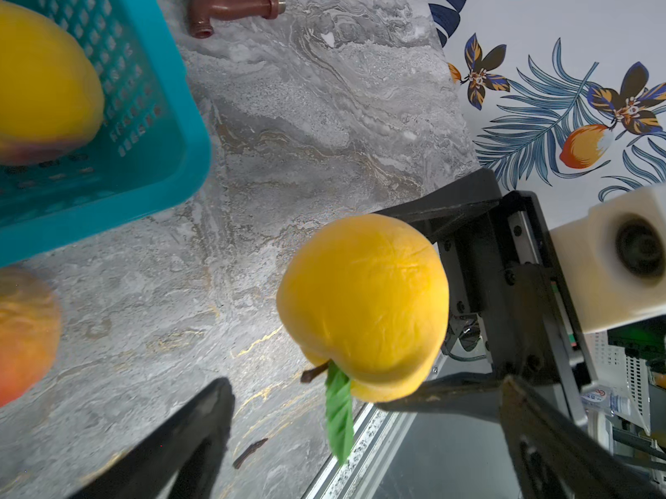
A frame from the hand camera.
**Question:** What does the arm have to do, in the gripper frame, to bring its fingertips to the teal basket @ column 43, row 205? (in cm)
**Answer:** Go 21.7 cm left, 2.1 cm up and 11.2 cm forward.

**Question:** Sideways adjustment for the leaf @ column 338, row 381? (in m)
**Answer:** Close to 0.012 m left.

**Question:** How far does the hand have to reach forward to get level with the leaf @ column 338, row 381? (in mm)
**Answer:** The leaf @ column 338, row 381 is 11 mm ahead.

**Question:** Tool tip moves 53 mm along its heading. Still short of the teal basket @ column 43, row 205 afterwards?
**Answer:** yes

